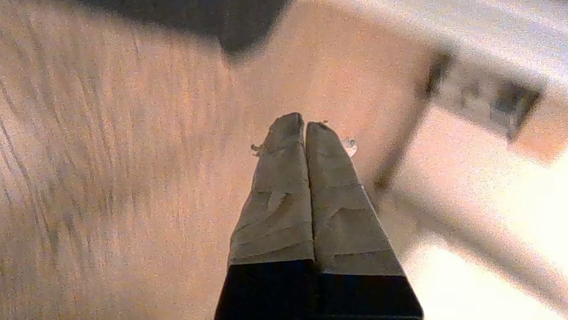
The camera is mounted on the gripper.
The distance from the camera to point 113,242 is 56 cm.
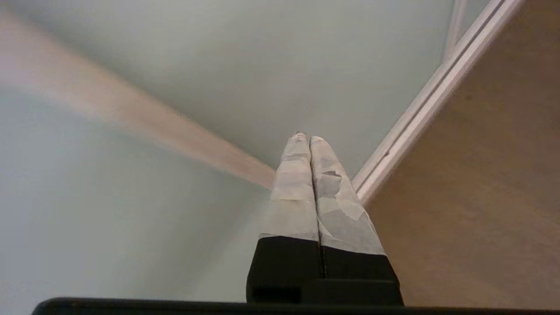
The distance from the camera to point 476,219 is 74 cm.
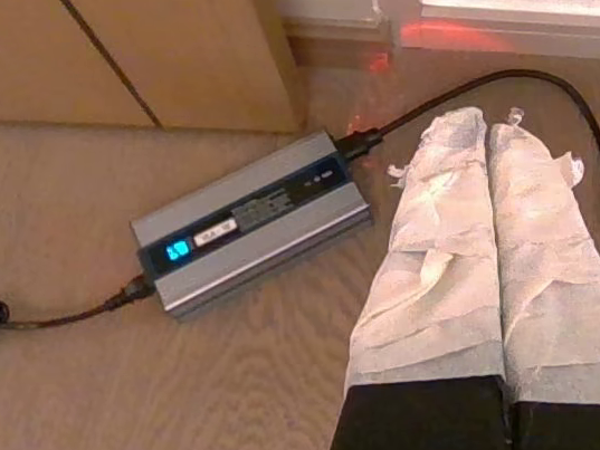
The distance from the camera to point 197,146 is 87 cm.
